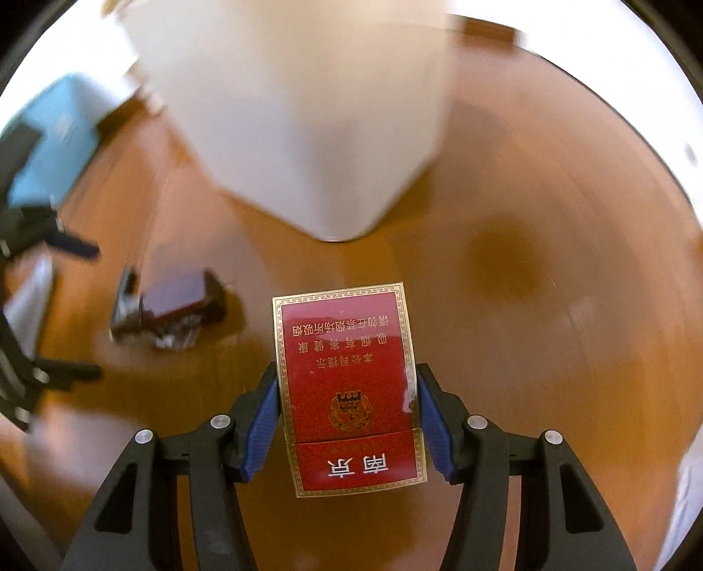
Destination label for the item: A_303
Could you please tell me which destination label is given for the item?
A_303
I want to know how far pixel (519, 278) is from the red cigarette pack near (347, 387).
~15.9 cm
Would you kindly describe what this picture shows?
A gripper with blue pads holds a red and gold pack with Chinese writing above a shiny brown wooden surface, with a large pale object and a few blurry items behind it.
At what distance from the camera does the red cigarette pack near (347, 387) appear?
~10.4 cm
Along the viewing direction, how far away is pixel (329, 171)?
~13.3 cm
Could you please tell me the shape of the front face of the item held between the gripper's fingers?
Rectangular
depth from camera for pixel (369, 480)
~9.4 cm
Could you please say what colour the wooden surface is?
Brown
